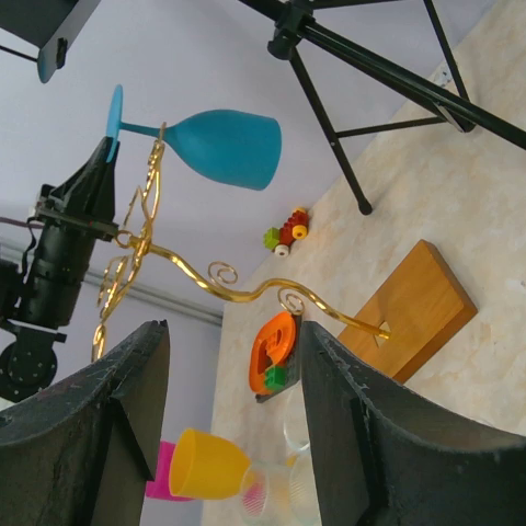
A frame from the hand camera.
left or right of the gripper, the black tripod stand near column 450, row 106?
Right

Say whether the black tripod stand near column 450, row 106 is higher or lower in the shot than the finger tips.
Higher

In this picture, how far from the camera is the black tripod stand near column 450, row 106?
Around 41.4 cm

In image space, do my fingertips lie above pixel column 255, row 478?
Yes

